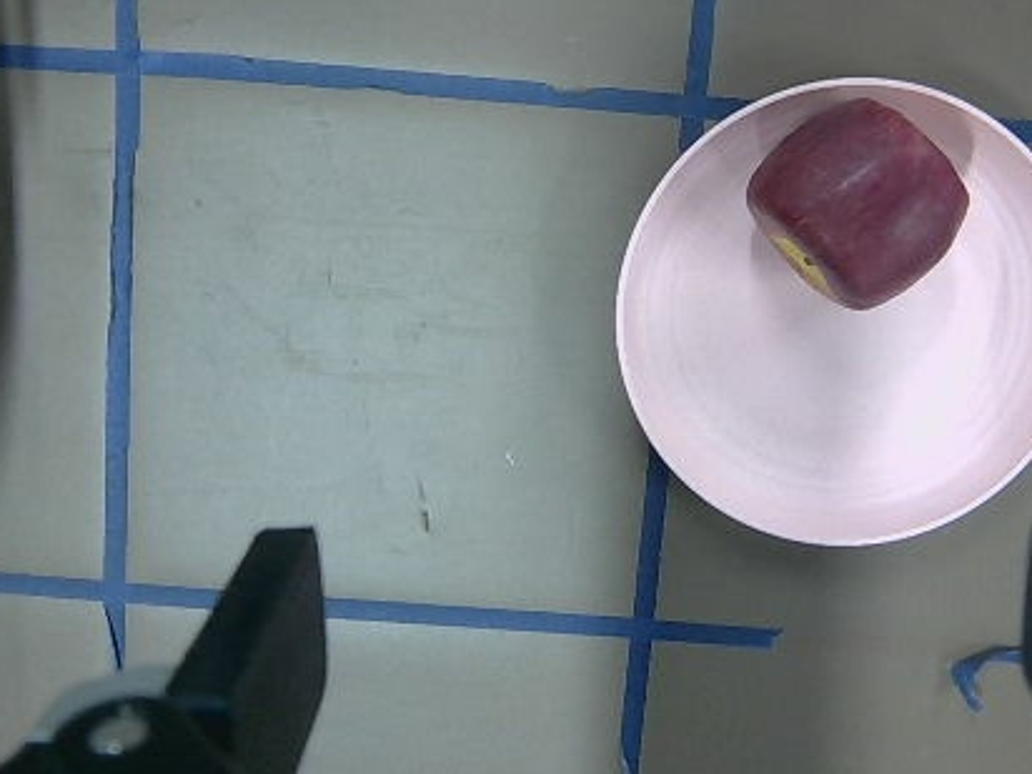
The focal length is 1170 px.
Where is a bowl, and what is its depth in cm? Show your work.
Position in the image: (830, 424)
Endpoints: (852, 78), (852, 544)
Span in pixels = 544 - 78 = 466 px
Real span ≈ 19.8 cm
Depth = focal length * real span / span in pixels = 1170 * 19.8 / 466 = 49.7 cm
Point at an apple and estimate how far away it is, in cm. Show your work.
Position in the image: (857, 199)
Endpoints: (790, 134), (926, 270)
Span in pixels = sqrt((926 - 790)^2 + (270 - 134)^2) = 192 px
Real span ≈ 7.2 cm
Depth = focal length * real span / span in pixels = 1170 * 7.2 / 192 = 43.9 cm
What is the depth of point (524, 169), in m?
0.50
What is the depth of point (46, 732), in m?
0.10
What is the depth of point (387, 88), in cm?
49.5
